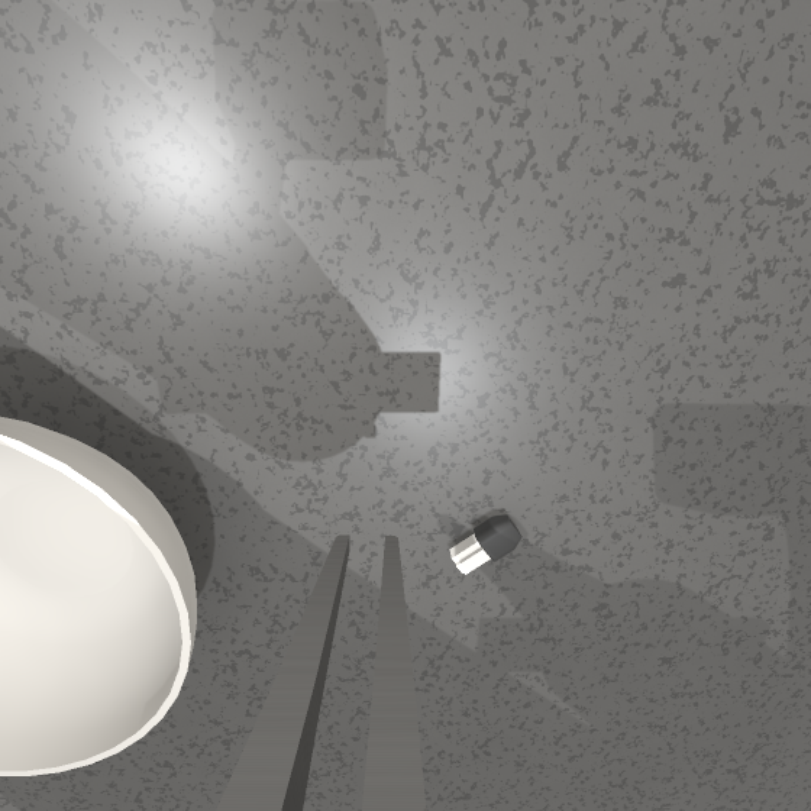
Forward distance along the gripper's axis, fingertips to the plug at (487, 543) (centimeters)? 5.2 cm
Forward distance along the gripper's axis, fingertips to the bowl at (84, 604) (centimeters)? 5.1 cm
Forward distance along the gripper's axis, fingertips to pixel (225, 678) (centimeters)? 5.8 cm
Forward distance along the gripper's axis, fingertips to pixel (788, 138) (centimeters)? 6.8 cm
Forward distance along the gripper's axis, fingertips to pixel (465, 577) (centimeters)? 6.3 cm
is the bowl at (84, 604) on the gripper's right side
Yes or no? No
